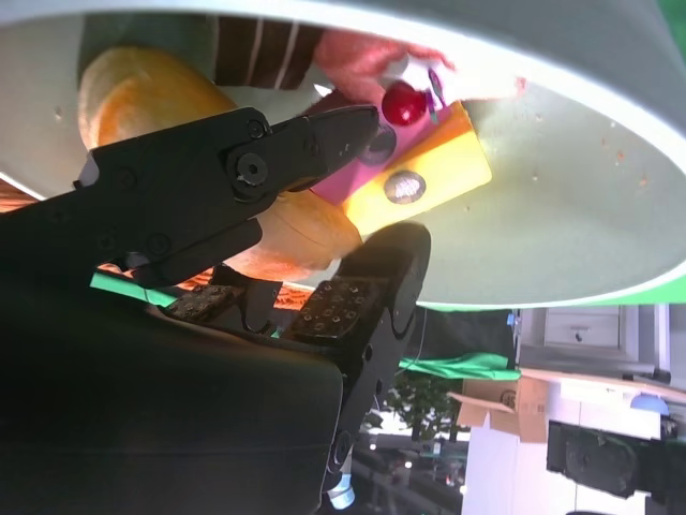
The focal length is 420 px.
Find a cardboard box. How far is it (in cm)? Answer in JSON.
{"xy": [516, 405], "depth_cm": 208.7}
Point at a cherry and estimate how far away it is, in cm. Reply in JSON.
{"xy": [403, 104], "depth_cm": 12.5}
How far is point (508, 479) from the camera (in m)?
2.33
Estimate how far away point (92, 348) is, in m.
0.05
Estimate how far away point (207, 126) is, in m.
0.08
